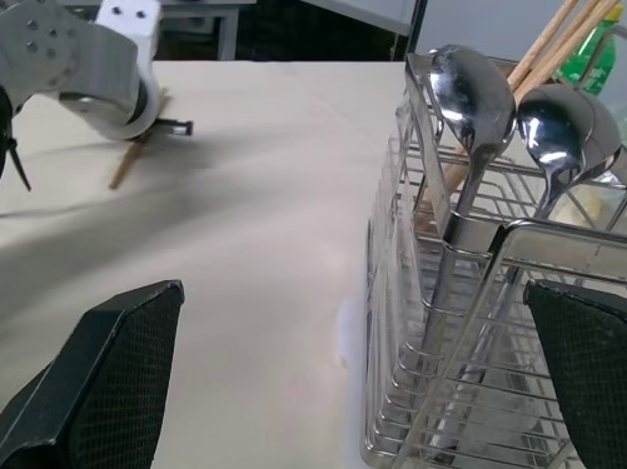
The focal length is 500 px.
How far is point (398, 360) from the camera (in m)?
0.183
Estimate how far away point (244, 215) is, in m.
0.398
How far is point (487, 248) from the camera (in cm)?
13.7
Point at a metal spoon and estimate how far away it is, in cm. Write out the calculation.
Pixel: (473, 93)
Edge pixels: (452, 130), (515, 117)
Size in the image = √((515 - 452)² + (130 - 117)²) = 64 px
Real size ≈ 2.6 cm
Depth = focal length × real size / size in the image = 500 × 2.6 / 64 = 20.3 cm
